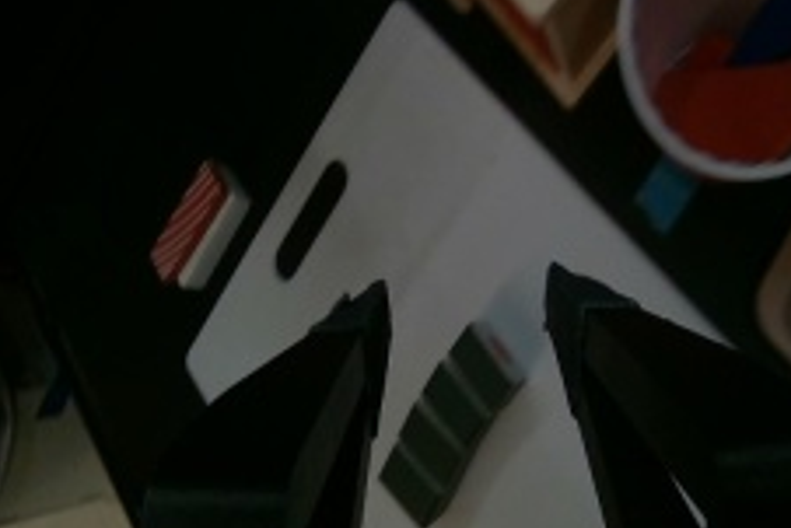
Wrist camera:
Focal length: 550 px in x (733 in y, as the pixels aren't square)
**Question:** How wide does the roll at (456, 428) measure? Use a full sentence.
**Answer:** Width-wise, the roll at (456, 428) comes in at 4.1 centimeters.

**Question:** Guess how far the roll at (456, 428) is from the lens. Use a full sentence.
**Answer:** The depth of the roll at (456, 428) is 30.6 centimeters.

